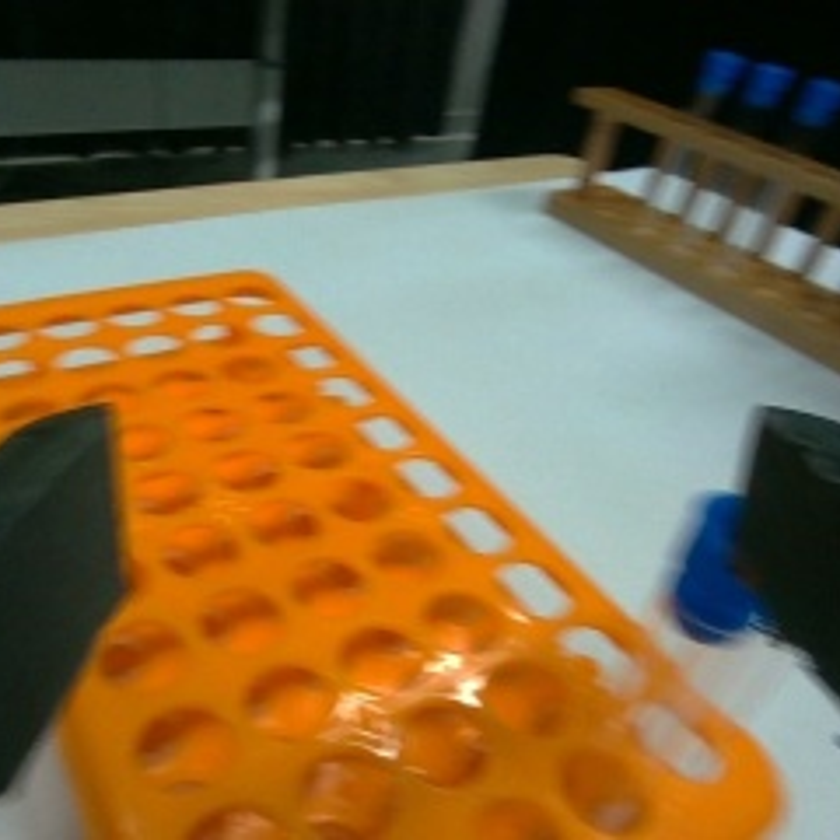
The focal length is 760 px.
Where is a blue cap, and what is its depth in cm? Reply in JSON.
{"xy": [827, 96], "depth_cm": 39.6}
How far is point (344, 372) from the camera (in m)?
0.25
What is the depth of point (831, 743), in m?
0.22
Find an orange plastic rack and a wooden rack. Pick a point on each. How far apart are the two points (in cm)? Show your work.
Orange plastic rack: pixel (369, 673), depth ≈ 16.3 cm
Wooden rack: pixel (834, 323), depth ≈ 42.8 cm
Difference across the image ≈ 29.0 cm
Depth difference = 42.8 - 16.3 = 26.5 cm
Total distance = √(difference across the image² + depth difference²) = √(29.0² + 26.5²) = 39.3 cm
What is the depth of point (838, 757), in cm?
21.6
